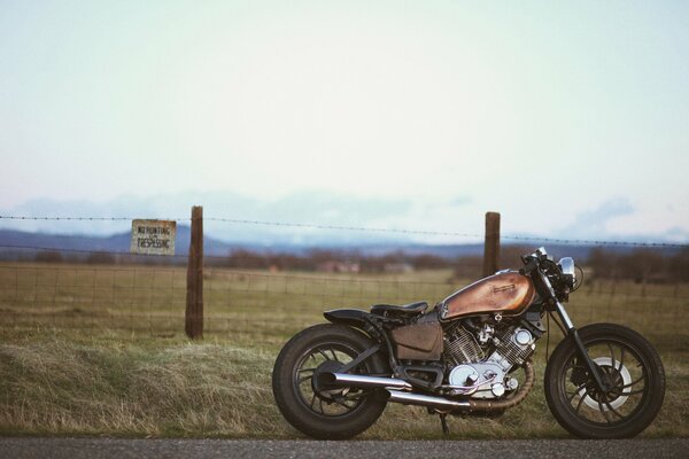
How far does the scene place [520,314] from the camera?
586 cm

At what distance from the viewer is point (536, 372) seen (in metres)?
8.73

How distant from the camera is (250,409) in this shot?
671 centimetres

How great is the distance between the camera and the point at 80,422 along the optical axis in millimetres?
5992

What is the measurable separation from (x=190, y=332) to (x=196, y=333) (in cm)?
11

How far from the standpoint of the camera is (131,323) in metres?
16.2

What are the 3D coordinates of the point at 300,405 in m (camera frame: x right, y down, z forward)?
(-0.33, 1.32, 5.61)

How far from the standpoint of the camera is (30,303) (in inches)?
971

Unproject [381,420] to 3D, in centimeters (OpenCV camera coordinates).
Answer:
(33, 167, 655)

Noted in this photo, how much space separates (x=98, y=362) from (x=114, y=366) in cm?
22

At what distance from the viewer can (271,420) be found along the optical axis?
6.46 m

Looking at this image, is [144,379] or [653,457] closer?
[653,457]

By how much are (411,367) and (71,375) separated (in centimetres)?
355

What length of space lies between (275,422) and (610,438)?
2717 millimetres

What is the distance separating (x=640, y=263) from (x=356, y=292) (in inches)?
683

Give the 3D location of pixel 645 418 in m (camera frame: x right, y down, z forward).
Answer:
(2.38, 1.49, 5.93)

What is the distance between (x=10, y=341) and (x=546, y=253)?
20.1 feet

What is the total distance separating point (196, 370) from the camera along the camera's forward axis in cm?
773

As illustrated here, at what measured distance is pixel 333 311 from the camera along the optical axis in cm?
573

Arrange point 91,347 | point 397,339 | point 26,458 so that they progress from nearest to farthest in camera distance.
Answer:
point 26,458
point 397,339
point 91,347

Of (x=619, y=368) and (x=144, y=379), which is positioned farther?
(x=144, y=379)

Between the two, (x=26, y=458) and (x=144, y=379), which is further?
(x=144, y=379)

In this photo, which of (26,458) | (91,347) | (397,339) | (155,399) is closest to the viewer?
(26,458)
